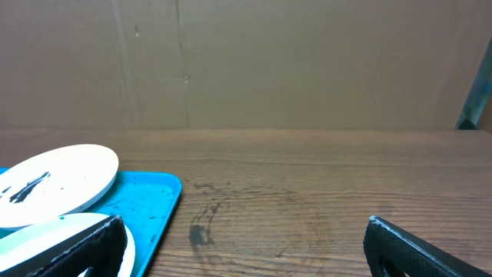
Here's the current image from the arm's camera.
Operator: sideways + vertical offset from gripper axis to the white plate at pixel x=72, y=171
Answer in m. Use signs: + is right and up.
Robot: [-0.300, -0.162]
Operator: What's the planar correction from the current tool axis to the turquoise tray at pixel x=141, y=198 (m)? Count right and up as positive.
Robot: [-0.162, -0.177]
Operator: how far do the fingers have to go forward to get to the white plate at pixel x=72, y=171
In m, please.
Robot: 0.293
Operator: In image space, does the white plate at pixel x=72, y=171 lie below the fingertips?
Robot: no
